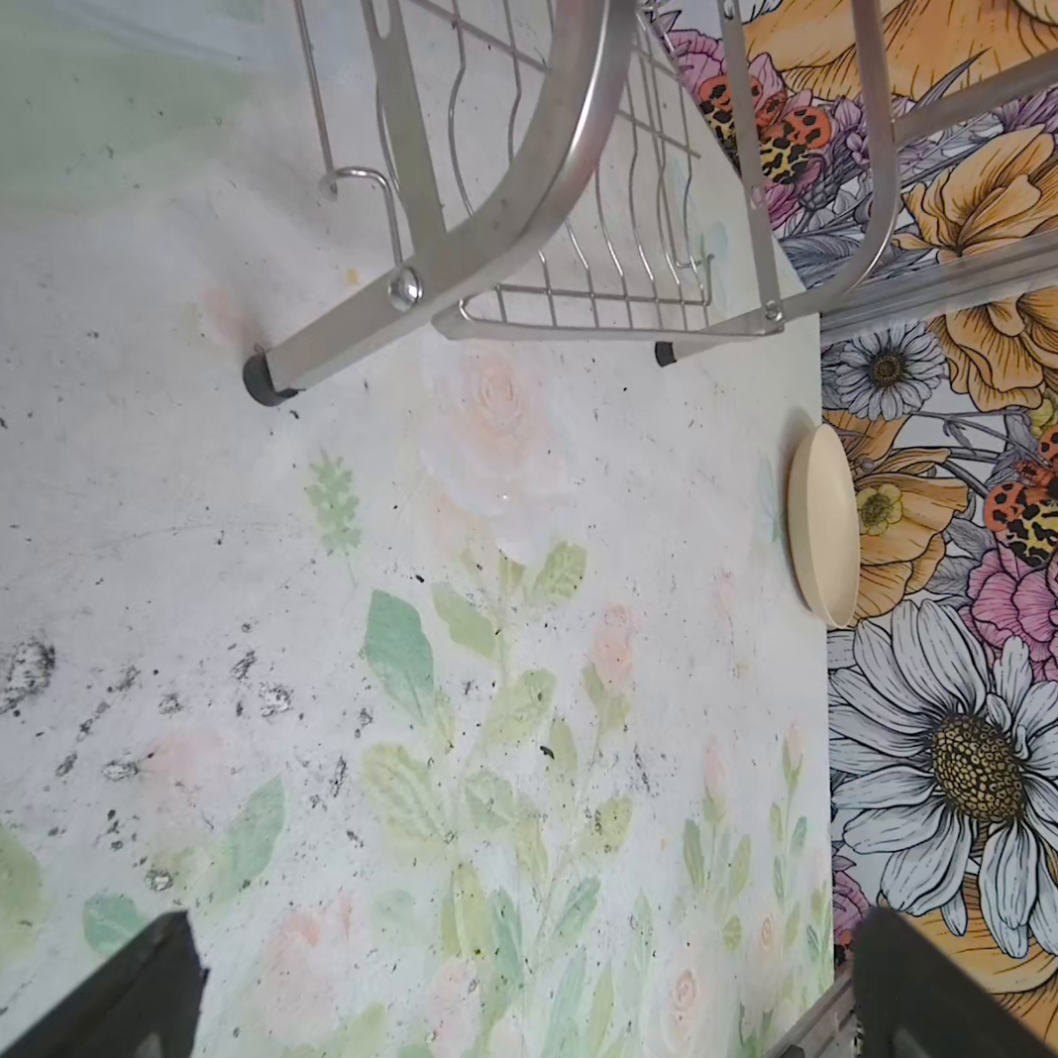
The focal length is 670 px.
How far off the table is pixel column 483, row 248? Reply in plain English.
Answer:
Its height is 108 mm.
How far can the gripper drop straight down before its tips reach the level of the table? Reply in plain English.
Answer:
I'd estimate 142 mm.
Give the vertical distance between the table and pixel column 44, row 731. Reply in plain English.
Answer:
Its height is 0 mm.
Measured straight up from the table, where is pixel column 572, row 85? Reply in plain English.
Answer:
It's 137 mm up.
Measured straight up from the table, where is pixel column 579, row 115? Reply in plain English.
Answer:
It's 138 mm up.
